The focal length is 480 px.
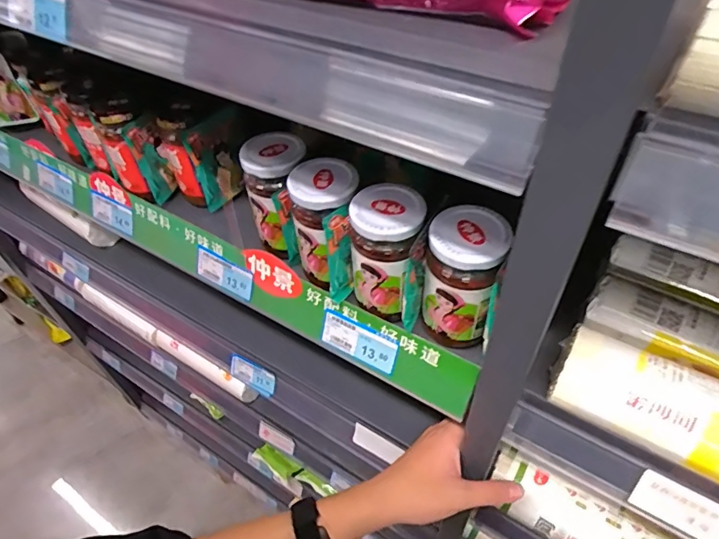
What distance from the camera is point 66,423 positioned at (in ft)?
5.756

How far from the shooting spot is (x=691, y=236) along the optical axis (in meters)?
0.213

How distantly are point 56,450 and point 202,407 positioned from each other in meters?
0.884

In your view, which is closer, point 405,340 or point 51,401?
point 405,340

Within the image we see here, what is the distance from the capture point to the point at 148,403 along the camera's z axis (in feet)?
5.521

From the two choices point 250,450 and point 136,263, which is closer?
point 136,263

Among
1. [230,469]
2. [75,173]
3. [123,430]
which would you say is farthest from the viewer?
[123,430]

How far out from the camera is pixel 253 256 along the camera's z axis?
47.7cm

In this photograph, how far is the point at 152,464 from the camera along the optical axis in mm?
1664

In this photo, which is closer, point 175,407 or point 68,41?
point 68,41

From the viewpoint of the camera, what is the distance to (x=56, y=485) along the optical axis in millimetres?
1674

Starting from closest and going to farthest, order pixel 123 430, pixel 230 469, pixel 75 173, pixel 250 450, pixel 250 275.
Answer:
pixel 250 275 → pixel 75 173 → pixel 250 450 → pixel 230 469 → pixel 123 430

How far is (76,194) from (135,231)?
3.89 inches

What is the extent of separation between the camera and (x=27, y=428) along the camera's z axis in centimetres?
175.7

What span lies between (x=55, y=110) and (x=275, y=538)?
50.8 cm

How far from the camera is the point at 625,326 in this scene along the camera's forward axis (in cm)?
36.2

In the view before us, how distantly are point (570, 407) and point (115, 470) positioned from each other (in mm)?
1784

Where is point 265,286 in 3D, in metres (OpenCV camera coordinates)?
(-0.095, 0.017, 0.490)

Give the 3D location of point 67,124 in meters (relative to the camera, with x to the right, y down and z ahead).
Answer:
(-0.329, -0.163, 0.546)

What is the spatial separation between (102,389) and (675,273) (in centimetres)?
188.7

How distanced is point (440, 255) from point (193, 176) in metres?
0.303

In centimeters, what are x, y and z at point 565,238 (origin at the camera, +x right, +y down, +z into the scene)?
(10.7, -1.6, 25.0)

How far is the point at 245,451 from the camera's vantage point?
119.1 centimetres
